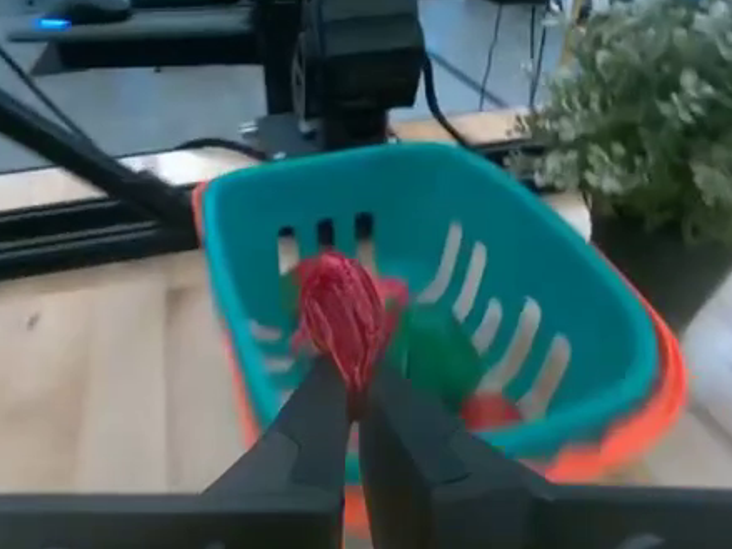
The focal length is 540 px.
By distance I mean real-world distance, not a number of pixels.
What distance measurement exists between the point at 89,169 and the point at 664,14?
0.339 m

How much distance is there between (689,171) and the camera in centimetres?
24.8

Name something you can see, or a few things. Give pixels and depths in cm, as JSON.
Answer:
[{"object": "plant", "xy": [706, 95], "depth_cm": 23.4}]

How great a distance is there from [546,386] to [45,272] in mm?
365

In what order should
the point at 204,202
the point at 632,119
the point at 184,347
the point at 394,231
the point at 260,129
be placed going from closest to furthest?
the point at 632,119
the point at 204,202
the point at 184,347
the point at 394,231
the point at 260,129

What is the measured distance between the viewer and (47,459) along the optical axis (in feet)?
0.879

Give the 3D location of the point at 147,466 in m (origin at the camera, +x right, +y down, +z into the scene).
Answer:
(-0.114, 0.100, 0.267)

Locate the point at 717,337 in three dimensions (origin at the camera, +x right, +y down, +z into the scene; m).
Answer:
(0.215, 0.039, 0.357)

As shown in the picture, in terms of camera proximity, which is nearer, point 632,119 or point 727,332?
point 632,119

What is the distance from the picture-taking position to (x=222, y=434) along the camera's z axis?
285 mm

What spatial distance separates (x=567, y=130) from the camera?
0.898 feet

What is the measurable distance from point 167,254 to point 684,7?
1.161 ft

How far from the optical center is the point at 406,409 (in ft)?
0.265

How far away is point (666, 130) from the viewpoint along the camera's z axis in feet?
0.813

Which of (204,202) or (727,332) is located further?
(727,332)

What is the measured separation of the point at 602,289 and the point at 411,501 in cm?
19.4

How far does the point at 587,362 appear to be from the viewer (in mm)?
245

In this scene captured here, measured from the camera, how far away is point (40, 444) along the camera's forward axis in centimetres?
27.4
